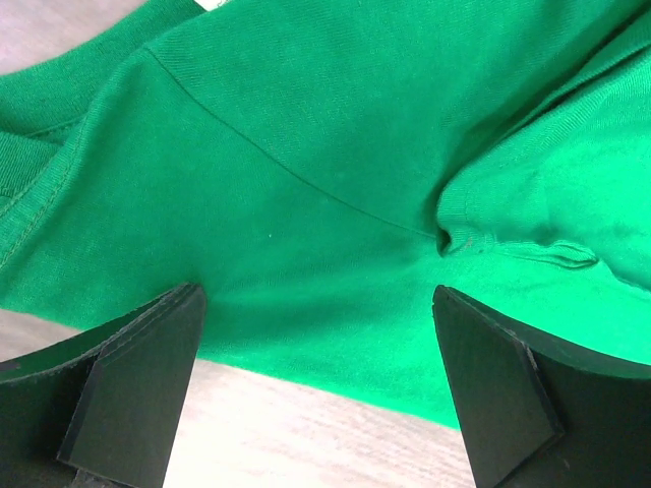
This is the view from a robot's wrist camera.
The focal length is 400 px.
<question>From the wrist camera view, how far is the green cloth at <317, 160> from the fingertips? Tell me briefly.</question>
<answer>It measures 2.0 in.</answer>
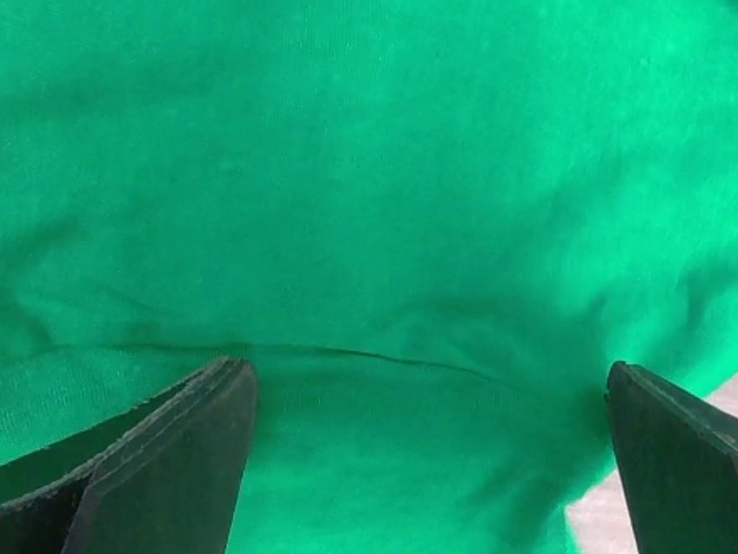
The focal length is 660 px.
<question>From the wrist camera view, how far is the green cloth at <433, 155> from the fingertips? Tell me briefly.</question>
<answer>It measures 2.2 in.</answer>
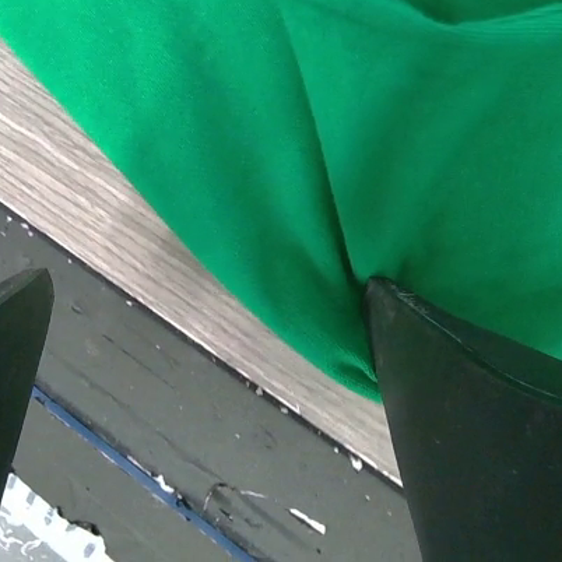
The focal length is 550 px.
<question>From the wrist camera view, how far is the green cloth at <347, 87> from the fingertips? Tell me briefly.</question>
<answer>It measures 2.6 in.</answer>
